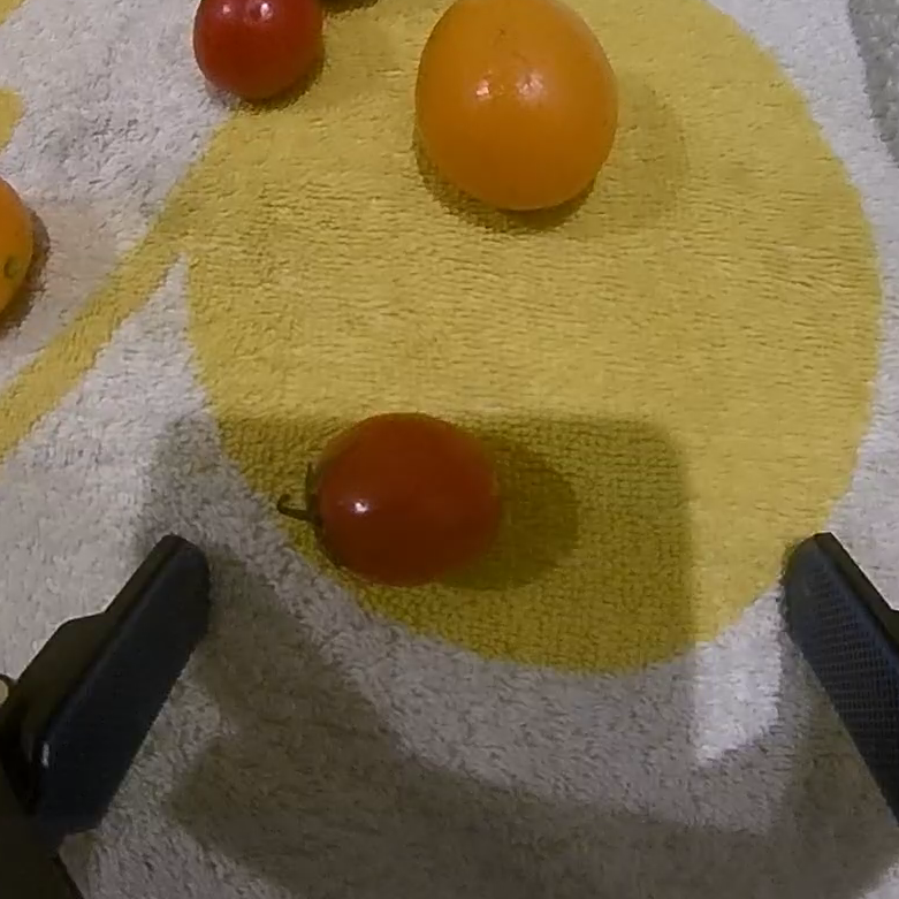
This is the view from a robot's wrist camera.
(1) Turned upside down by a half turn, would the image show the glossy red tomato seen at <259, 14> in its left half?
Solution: No.
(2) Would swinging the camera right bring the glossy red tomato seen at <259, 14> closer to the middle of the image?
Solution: No.
